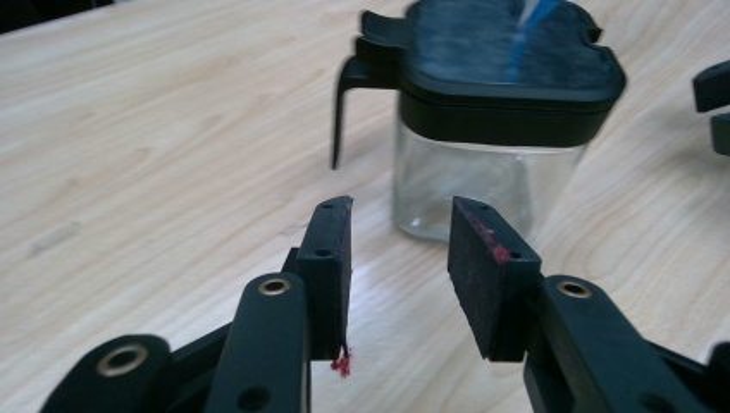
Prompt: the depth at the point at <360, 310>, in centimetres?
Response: 16.3 cm

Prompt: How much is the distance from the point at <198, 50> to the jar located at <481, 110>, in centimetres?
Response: 27.6 cm

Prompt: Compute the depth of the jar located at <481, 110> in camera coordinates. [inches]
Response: 4.7 in

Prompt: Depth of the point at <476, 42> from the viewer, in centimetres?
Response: 14.0 cm

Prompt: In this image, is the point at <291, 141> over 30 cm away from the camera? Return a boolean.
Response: false

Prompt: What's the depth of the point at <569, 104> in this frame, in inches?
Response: 4.6 in

